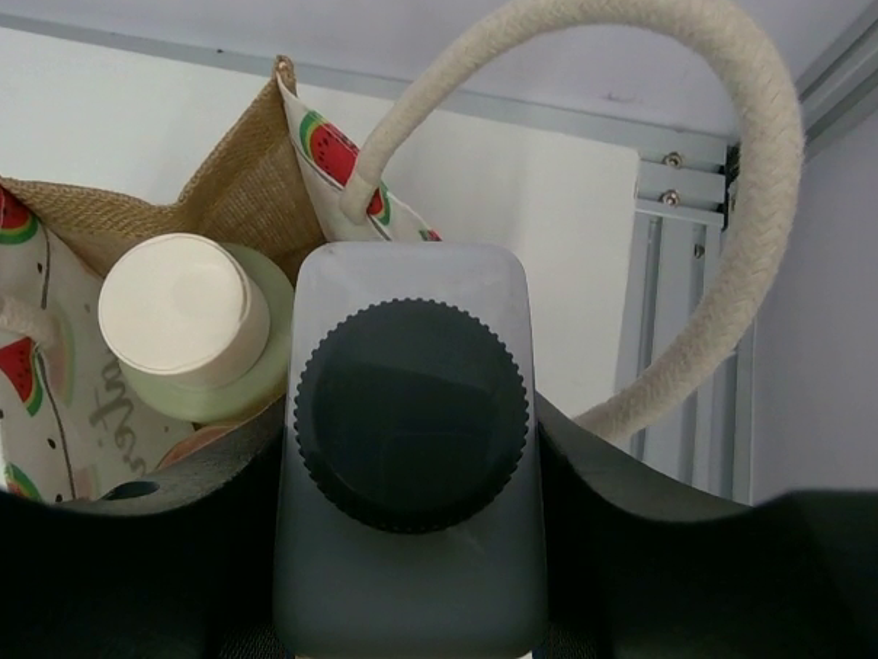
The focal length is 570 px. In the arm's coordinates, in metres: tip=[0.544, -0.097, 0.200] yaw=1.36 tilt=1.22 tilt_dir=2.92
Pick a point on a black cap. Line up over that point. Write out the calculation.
Black cap: at (404, 441)
Spot straight below the gripper: (417, 377)
Gap right in the image ≈ -0.003 m
Gap up in the image ≈ -0.022 m
Image right, in the arm's axes = (cos(yaw), sin(yaw)) = (cos(1.36), sin(1.36)) = (0.209, 0.978)
Image up, in the arm's axes = (-sin(yaw), cos(yaw)) = (-0.978, 0.209)
Move = gap right × image right + gap up × image up = -0.003 × (0.209, 0.978) + (-0.022) × (-0.978, 0.209) = (0.021, -0.008) m
Goal = tip + move = (0.544, -0.097) + (0.021, -0.008) = (0.565, -0.105) m
Length of the move = √(0.021² + (-0.008)²) = 0.022 m
Already lined up (within 0.02 m)? 0.022 ≥ 0.02, so no
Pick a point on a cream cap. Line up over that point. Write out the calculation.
Cream cap: at (183, 310)
Spot straight below the gripper: (417, 377)
Gap right in the image ≈ -0.075 m
Gap up in the image ≈ 0.028 m
Image right, in the arm's axes = (cos(yaw), sin(yaw)) = (cos(1.36), sin(1.36)) = (0.209, 0.978)
Image up, in the arm's axes = (-sin(yaw), cos(yaw)) = (-0.978, 0.209)
Move = gap right × image right + gap up × image up = -0.075 × (0.209, 0.978) + 0.028 × (-0.978, 0.209) = (-0.043, -0.067) m
Goal = tip + move = (0.544, -0.097) + (-0.043, -0.067) = (0.501, -0.164) m
Length of the move = √((-0.043)² + (-0.067)²) = 0.080 m
Already lined up (within 0.02 m)? 0.080 ≥ 0.02, so no
